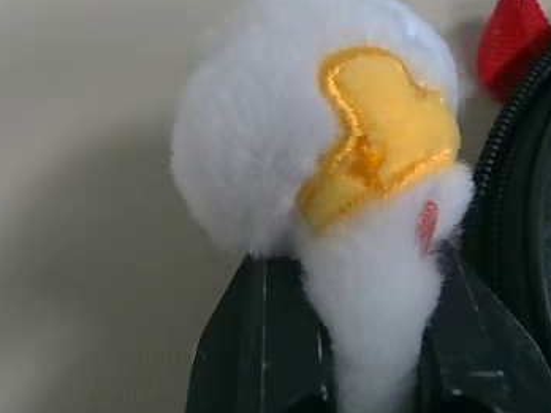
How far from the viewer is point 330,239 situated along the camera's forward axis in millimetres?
68

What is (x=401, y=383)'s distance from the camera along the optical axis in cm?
6.4

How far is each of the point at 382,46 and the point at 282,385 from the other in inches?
1.59

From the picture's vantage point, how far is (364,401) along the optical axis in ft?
0.214

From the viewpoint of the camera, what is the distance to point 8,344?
103 millimetres

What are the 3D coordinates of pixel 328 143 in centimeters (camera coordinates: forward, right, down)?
(6.8, 0.6, -0.7)

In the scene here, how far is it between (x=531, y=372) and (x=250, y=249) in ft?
0.108

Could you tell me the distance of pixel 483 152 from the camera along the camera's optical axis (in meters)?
0.120

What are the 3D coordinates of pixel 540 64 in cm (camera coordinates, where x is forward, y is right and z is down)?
(12.6, 5.4, -2.9)

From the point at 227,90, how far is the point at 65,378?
0.057 meters

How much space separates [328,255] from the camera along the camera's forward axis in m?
0.067

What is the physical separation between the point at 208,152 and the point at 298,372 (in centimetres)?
2.7

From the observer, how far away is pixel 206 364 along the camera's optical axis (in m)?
0.066

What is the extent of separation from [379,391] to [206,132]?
0.034m

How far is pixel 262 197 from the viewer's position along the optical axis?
0.232 ft

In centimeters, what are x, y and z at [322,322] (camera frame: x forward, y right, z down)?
(6.5, 0.5, 1.2)

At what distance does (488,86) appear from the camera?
0.133 metres

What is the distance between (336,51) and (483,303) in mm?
34
